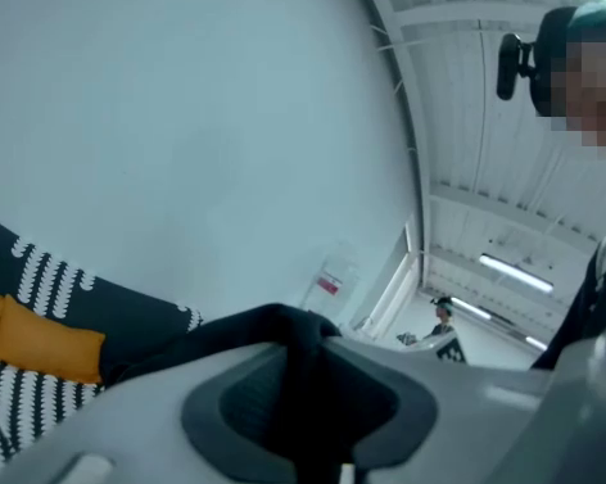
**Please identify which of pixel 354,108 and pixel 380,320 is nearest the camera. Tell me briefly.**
Depth-wise, of pixel 354,108 and pixel 380,320, the nearer is pixel 354,108.

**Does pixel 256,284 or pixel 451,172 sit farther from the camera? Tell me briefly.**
When pixel 256,284 and pixel 451,172 are compared by camera distance, the farther is pixel 451,172.

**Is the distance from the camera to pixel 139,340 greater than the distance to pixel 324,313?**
no

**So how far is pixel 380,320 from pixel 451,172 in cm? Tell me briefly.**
Going straight from pixel 380,320 to pixel 451,172 covers 312.3cm.

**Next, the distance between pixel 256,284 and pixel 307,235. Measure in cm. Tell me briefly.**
The actual distance between pixel 256,284 and pixel 307,235 is close to 42.6cm.

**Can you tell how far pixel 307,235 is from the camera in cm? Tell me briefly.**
Measured from the camera, pixel 307,235 is 119.3cm away.

